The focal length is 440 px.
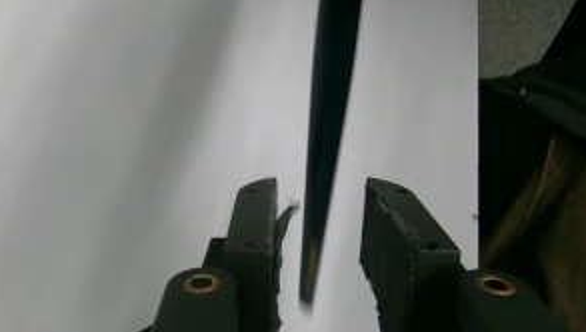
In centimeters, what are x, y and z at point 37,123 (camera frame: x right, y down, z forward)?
(-11.5, -1.9, 19.2)

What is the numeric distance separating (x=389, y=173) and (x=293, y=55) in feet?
0.252

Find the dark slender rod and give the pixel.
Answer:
(331,99)

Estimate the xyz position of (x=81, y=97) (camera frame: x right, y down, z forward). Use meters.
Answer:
(-0.098, -0.032, 0.200)

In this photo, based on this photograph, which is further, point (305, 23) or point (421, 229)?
point (305, 23)

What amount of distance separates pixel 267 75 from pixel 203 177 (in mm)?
62

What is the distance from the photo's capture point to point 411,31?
23.8 cm

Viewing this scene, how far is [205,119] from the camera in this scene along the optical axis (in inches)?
7.96

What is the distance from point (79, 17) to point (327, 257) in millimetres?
170

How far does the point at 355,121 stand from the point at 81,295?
0.462 feet

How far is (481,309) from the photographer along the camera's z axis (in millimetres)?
67

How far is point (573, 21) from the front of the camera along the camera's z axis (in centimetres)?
42.5

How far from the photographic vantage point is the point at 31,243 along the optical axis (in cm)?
17.0

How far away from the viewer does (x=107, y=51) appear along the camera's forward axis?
0.695ft

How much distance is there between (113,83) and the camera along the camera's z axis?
0.672 ft

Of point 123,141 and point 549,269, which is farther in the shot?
point 549,269

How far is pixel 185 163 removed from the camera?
19.2 cm

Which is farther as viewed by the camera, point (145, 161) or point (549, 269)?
point (549, 269)
